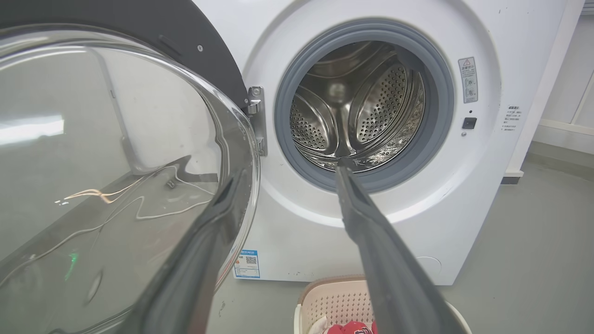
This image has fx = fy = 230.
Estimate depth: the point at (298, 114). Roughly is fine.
It's 81cm away.
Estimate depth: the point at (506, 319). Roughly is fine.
It's 55cm away.
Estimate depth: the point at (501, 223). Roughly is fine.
It's 87cm away.
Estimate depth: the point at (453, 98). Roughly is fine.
It's 41cm away.
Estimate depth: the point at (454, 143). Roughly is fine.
It's 45cm away.
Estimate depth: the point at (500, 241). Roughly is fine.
It's 78cm away.
